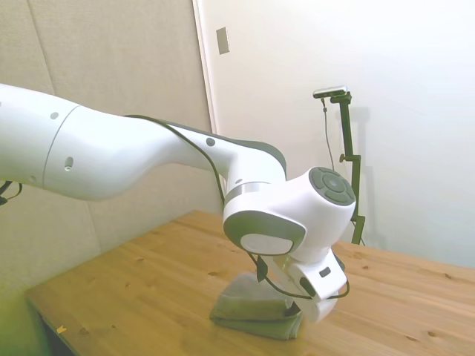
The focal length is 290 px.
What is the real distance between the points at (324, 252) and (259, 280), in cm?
23.9
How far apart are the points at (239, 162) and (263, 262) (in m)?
0.247
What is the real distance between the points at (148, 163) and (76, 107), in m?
0.103
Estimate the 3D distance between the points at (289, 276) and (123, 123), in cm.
36.5
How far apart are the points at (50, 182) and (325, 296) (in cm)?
39.1
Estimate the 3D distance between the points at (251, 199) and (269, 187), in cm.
3.0
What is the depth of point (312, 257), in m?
0.433
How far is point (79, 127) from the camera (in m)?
0.313
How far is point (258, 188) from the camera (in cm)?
39.3
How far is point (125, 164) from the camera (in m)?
0.336
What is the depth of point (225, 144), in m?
0.451
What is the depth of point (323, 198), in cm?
35.9
